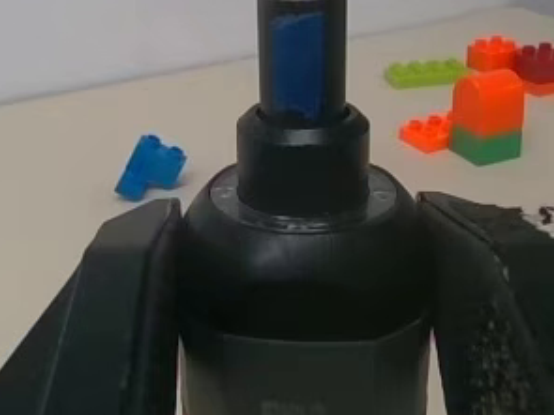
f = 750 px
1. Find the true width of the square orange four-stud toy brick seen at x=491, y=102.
approx. 41 millimetres
